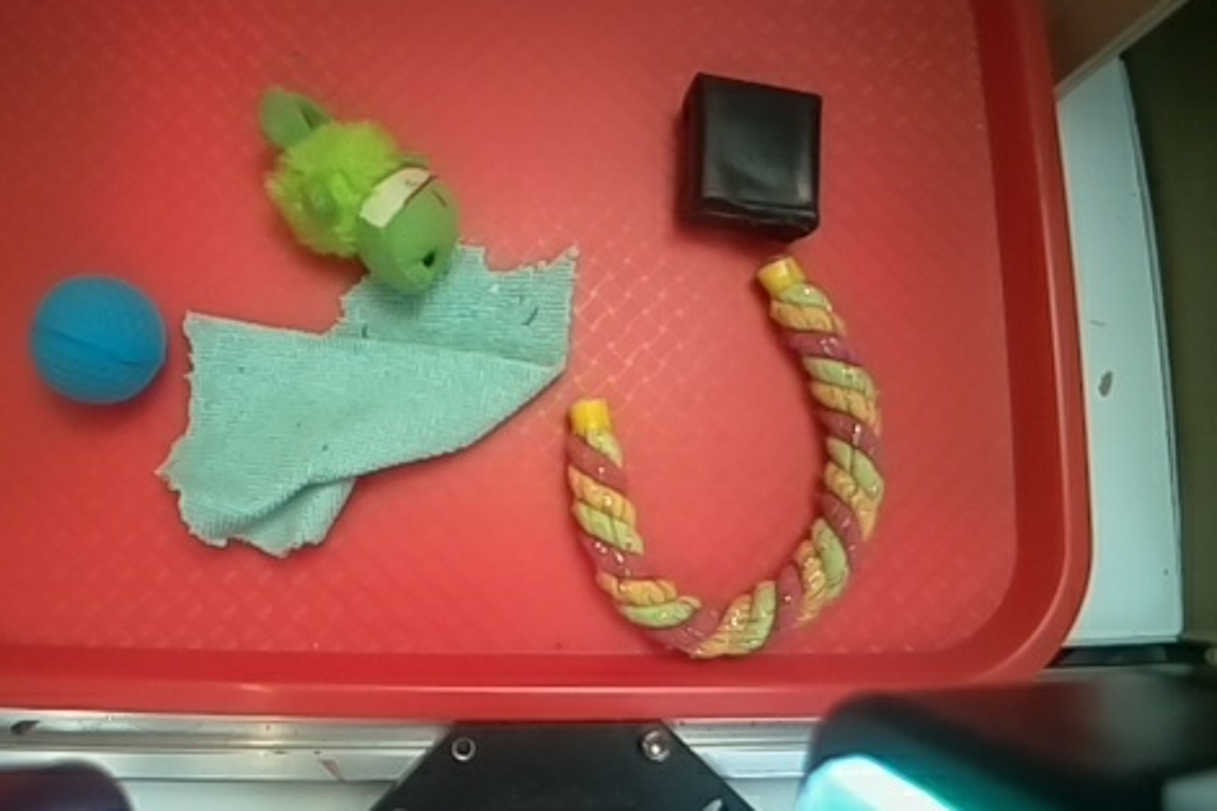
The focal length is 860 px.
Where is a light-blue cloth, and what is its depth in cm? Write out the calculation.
Pixel: (373, 393)
Opposite edges: (169, 454), (569, 347)
Size in pixels = √((569 - 169)² + (454 - 347)²) = 414 px
True size ≈ 13.1 cm
Distance from the camera = focal length × true size / size in pixels = 860 × 13.1 / 414 = 27.2 cm
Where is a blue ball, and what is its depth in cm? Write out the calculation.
Pixel: (102, 339)
Opposite edges: (29, 340), (166, 340)
Size in pixels = 166 - 29 = 137 px
True size ≈ 3.9 cm
Distance from the camera = focal length × true size / size in pixels = 860 × 3.9 / 137 = 24.5 cm
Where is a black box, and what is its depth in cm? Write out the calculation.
Pixel: (753, 153)
Opposite edges: (748, 232), (755, 85)
Size in pixels = √((755 - 748)² + (232 - 85)²) = 147 px
True size ≈ 4.7 cm
Distance from the camera = focal length × true size / size in pixels = 860 × 4.7 / 147 = 27.5 cm
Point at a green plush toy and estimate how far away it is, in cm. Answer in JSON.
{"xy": [357, 195], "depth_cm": 24.8}
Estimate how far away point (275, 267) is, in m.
0.28
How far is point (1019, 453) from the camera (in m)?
0.28
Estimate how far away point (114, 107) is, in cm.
28.4
